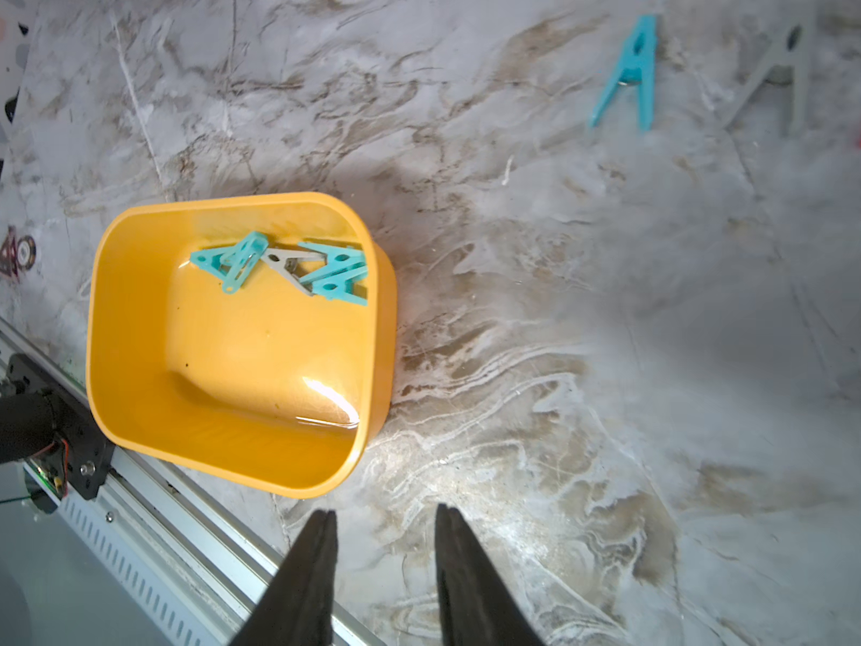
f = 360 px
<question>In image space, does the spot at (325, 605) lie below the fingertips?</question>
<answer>yes</answer>
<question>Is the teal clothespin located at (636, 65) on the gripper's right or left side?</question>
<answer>right</answer>
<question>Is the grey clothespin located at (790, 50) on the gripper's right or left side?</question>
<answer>right</answer>
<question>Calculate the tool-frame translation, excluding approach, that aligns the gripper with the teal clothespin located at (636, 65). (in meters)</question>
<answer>0.132 meters to the right / 0.115 meters up</answer>
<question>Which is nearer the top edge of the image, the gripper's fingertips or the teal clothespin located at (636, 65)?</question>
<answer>the teal clothespin located at (636, 65)</answer>
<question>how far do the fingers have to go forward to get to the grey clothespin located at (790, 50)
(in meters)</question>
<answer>approximately 0.144 meters</answer>
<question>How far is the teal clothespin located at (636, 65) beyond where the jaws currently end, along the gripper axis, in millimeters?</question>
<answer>approximately 169 millimeters</answer>
